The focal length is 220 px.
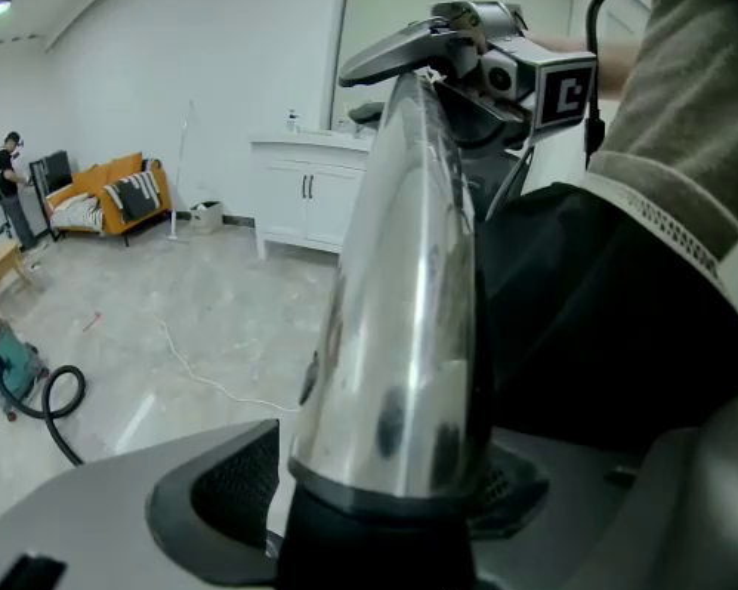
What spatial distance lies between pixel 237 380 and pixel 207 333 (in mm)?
314

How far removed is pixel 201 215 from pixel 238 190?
1.216ft

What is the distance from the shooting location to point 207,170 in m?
1.509

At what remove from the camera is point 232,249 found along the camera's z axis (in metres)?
1.467

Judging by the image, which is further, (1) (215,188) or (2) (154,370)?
(1) (215,188)

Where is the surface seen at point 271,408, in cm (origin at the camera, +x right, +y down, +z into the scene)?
(-34.6, 40.8, 69.5)

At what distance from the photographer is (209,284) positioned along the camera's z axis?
1.133 meters

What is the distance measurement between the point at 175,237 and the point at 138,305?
860 mm

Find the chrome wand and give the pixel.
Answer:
(411, 308)

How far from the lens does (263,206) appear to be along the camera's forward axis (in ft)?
3.900

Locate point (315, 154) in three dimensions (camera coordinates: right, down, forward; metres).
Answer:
(-0.250, -0.702, 1.002)

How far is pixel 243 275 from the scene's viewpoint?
1253 millimetres

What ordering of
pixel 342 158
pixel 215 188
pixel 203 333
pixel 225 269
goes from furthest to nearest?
pixel 215 188, pixel 225 269, pixel 342 158, pixel 203 333

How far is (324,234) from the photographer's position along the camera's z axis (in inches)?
49.93

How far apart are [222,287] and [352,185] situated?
915 mm

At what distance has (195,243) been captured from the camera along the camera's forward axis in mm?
1467

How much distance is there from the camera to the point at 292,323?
40.86 inches

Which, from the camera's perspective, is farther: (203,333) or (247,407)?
(203,333)
